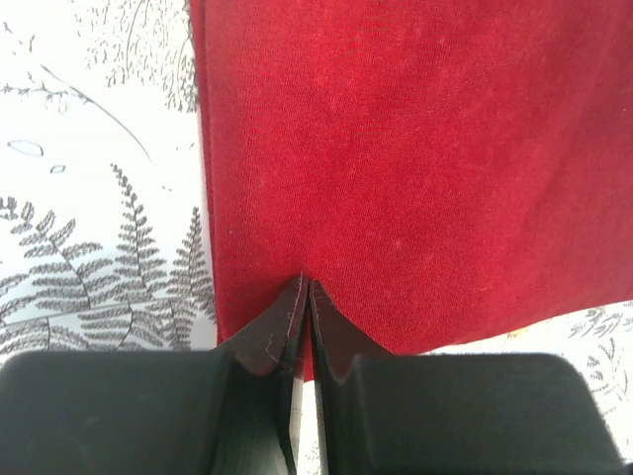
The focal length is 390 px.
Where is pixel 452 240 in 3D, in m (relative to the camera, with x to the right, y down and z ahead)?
(0.065, 0.000, 0.175)

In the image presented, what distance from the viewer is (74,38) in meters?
0.106

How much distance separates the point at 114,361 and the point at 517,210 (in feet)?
0.625

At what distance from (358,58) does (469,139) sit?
60 millimetres

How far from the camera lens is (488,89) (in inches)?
6.10

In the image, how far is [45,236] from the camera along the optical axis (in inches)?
4.66

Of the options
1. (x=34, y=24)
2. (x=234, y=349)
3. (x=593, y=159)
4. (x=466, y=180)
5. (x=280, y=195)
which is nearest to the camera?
(x=234, y=349)

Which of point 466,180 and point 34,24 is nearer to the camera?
point 34,24

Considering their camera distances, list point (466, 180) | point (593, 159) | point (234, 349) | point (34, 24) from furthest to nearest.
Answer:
point (593, 159), point (466, 180), point (34, 24), point (234, 349)

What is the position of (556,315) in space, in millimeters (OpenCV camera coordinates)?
(142, 42, 220)

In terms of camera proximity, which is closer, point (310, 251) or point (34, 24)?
point (34, 24)

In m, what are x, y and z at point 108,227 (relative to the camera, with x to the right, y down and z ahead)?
(-0.064, -0.004, 0.124)

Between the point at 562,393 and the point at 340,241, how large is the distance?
0.128 m

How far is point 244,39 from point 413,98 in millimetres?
67

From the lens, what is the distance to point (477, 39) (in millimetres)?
145

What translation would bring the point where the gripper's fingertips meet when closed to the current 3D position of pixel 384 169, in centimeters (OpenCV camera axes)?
(3.2, -4.7, 0.6)

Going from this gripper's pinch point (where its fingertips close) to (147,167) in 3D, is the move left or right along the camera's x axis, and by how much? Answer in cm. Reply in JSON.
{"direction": "left", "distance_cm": 5.0}

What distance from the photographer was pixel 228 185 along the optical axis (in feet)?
0.433

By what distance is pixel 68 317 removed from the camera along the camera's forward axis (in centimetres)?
12.8

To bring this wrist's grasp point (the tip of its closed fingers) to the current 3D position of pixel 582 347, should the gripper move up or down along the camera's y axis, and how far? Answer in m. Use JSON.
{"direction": "down", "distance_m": 0.049}

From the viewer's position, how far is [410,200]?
0.535 feet

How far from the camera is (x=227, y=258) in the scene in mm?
140

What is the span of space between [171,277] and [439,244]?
0.372ft

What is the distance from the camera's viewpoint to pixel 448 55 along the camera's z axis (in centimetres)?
14.4

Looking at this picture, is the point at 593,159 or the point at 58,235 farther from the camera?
the point at 593,159

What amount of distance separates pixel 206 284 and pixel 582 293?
0.212 meters

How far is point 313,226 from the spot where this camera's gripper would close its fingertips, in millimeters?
24
